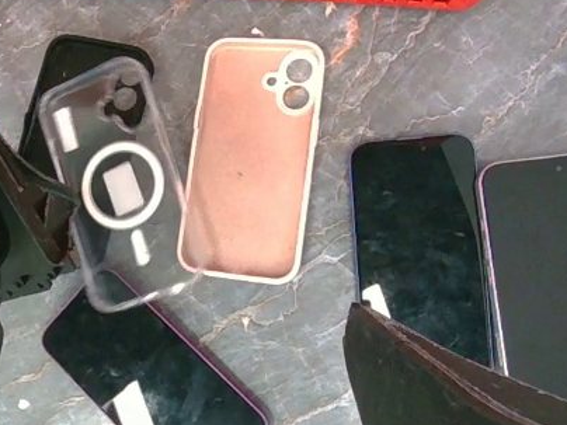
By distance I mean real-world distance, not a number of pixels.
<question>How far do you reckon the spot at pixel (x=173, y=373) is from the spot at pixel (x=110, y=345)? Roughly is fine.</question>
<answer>4cm.</answer>
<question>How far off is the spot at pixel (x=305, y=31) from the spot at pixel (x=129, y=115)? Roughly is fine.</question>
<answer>12cm.</answer>
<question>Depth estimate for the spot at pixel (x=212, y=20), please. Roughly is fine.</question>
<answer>41cm.</answer>
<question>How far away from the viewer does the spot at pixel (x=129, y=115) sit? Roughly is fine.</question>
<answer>39cm.</answer>
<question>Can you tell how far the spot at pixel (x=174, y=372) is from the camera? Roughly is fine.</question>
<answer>36cm.</answer>
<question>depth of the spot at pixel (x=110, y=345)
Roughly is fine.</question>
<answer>36cm.</answer>
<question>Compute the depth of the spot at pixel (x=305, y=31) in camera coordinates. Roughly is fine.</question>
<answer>40cm.</answer>
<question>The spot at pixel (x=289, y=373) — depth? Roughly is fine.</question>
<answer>37cm.</answer>
